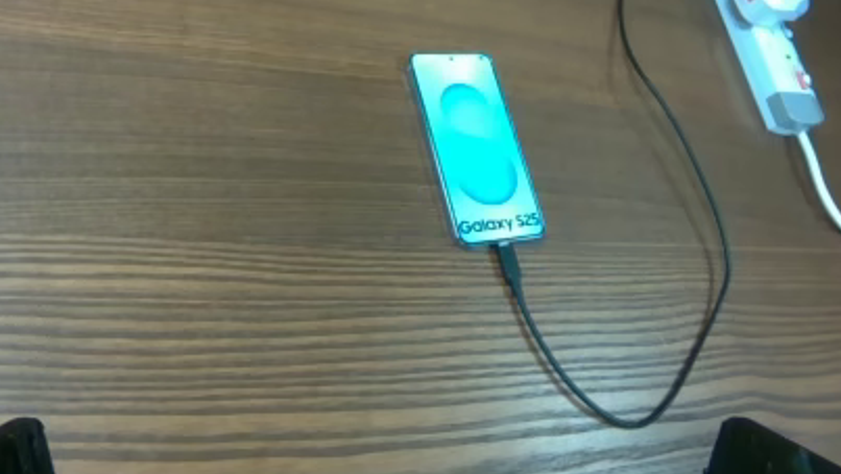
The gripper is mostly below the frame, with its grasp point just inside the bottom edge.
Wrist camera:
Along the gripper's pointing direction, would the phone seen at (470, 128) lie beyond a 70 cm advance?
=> No.
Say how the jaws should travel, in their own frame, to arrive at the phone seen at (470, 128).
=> It's 5.9 cm right, 8.3 cm down and 38.3 cm forward in the gripper's frame.
